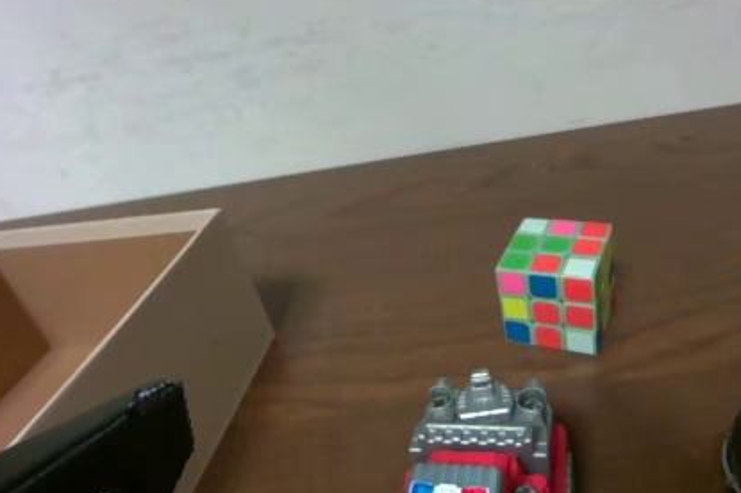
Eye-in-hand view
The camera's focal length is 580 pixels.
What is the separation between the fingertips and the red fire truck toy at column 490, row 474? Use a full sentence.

The red fire truck toy at column 490, row 474 lies roughly 0.102m from the fingertips.

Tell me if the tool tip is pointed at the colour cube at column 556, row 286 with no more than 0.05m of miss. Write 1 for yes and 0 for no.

0

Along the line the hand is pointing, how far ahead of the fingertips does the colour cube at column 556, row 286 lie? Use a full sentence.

The forward distance from the fingertips along the tool axis to the colour cube at column 556, row 286 is 0.197m.

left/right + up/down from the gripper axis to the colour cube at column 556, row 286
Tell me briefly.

Move 0.053m right and 0.090m down.

